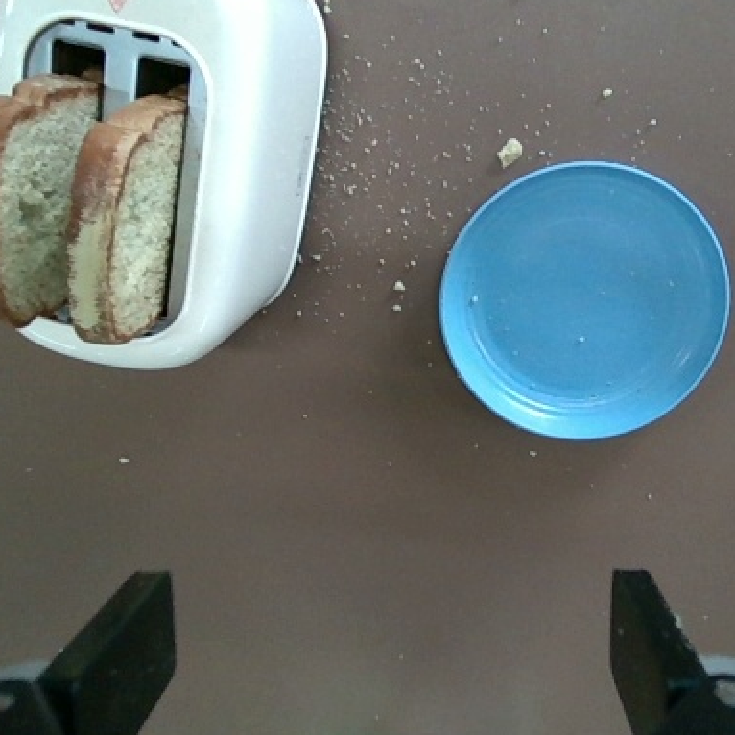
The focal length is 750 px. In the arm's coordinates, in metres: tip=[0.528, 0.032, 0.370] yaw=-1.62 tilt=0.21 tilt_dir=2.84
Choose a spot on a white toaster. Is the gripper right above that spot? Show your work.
White toaster: pixel (160, 4)
Going straight down, the gripper lands at: (453, 247)
Gap right in the picture ≈ -0.126 m
Gap up in the picture ≈ 0.143 m
Picture right, in the arm's axes = (cos(yaw), sin(yaw)) = (cos(-1.62), sin(-1.62)) = (-0.049, -0.999)
Picture up, in the arm's axes = (-sin(yaw), cos(yaw)) = (0.999, -0.049)
Move = gap right * picture right + gap up * picture up = -0.126 * (-0.049, -0.999) + 0.143 * (0.999, -0.049) = (0.149, 0.119) m
Target = tip + move = (0.528, 0.032) + (0.149, 0.119) = (0.677, 0.151) m
Distance to move = sqrt(0.149^2 + 0.119^2) = 0.191 m
Lined up (within 0.02 m)? 0.191 >= 0.02, so no
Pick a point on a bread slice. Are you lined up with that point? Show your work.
Bread slice: pixel (10, 177)
Going straight down, the gripper lands at: (453, 247)
Gap right in the picture ≈ -0.173 m
Gap up in the picture ≈ 0.074 m
Picture right, in the arm's axes = (cos(yaw), sin(yaw)) = (cos(-1.62), sin(-1.62)) = (-0.049, -0.999)
Picture up, in the arm's axes = (-sin(yaw), cos(yaw)) = (0.999, -0.049)
Move = gap right * picture right + gap up * picture up = -0.173 * (-0.049, -0.999) + 0.074 * (0.999, -0.049) = (0.082, 0.169) m
Target = tip + move = (0.528, 0.032) + (0.082, 0.169) = (0.610, 0.201) m
Distance to move = sqrt(0.082^2 + 0.169^2) = 0.188 m
Lined up (within 0.02 m)? 0.188 >= 0.02, so no
